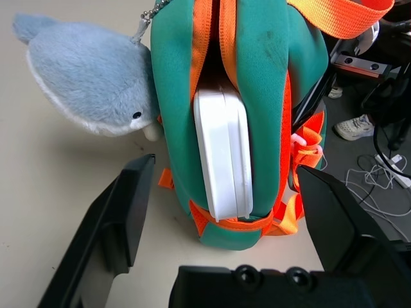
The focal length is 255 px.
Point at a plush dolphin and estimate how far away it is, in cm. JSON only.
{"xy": [86, 86], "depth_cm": 14.0}
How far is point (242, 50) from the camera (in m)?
0.131
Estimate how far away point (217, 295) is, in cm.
5.7
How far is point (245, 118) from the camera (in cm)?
14.4
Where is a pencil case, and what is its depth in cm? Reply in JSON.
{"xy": [222, 152], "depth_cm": 14.7}
